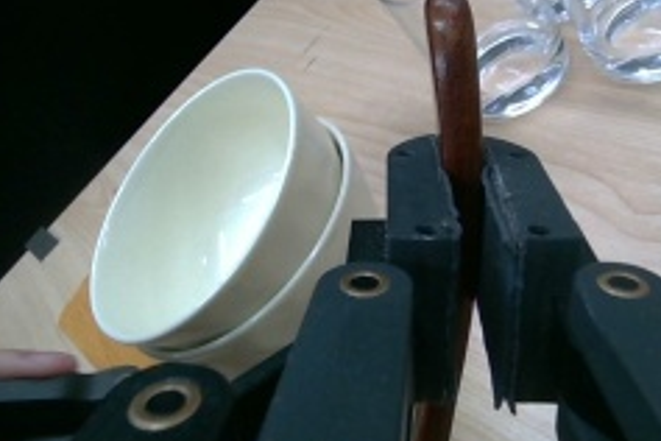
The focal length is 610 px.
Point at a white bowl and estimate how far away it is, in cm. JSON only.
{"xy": [224, 199], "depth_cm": 29.0}
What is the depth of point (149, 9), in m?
1.224
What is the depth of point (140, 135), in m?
0.537
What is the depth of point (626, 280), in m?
0.070
